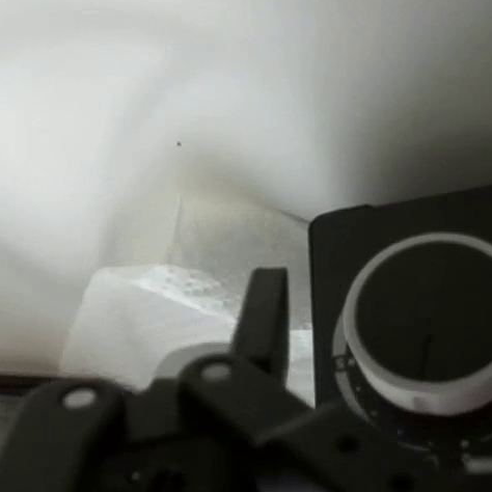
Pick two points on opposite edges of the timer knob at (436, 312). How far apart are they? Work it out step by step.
Real span ≈ 4.4 cm
Edges: (436, 233), (436, 414)
Span in the image = 414 − 233 = 181 px
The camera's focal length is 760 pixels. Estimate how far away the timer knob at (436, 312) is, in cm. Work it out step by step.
Depth = focal length × real span ÷ span in the image = 760 × 4.4 ÷ 181 = 18.5 cm
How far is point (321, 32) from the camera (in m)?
0.202
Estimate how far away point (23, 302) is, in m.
0.274
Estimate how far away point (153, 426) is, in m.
0.111
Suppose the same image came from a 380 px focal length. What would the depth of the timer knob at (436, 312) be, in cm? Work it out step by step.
Depth = focal length × real span ÷ span in the image = 380 × 4.4 ÷ 181 = 9.2 cm
